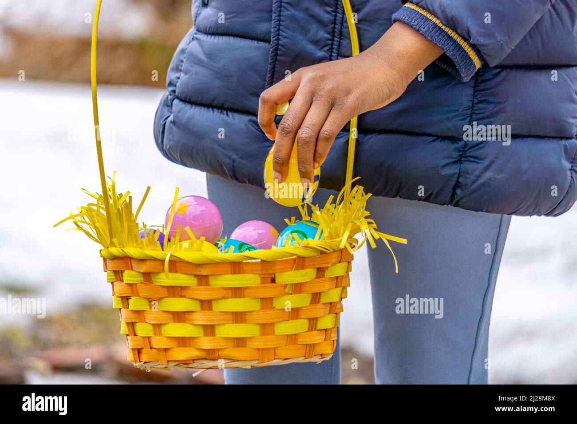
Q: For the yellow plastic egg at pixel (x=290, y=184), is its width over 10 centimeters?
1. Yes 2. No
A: 2
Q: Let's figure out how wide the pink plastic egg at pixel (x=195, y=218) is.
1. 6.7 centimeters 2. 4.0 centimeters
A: 2
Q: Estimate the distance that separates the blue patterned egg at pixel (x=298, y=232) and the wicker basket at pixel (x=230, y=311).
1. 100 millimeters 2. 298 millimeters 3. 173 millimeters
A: 1
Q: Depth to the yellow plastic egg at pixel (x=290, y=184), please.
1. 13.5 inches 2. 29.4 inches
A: 2
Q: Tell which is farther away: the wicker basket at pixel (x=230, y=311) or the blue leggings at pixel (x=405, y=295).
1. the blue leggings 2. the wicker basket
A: 1
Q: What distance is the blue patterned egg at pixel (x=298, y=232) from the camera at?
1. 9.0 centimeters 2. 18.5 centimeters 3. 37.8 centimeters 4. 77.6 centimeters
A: 4
